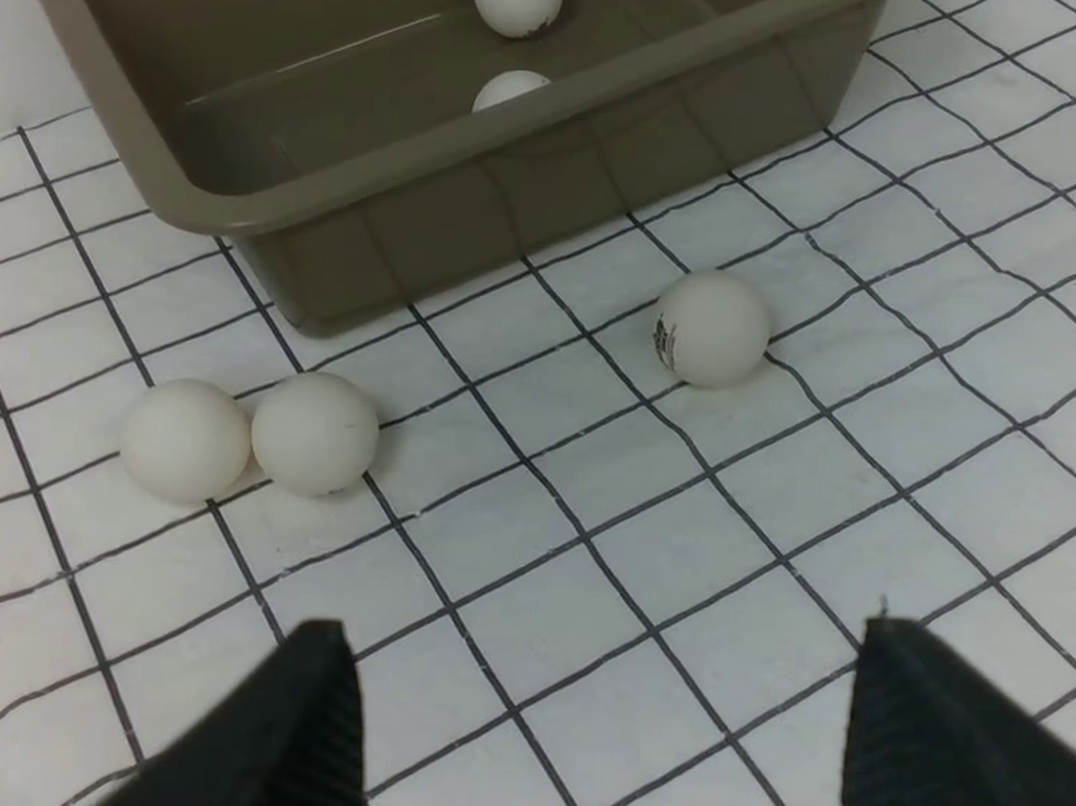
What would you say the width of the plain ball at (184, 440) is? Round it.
Approximately 0.04 m
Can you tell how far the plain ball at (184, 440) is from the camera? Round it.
Approximately 0.41 m
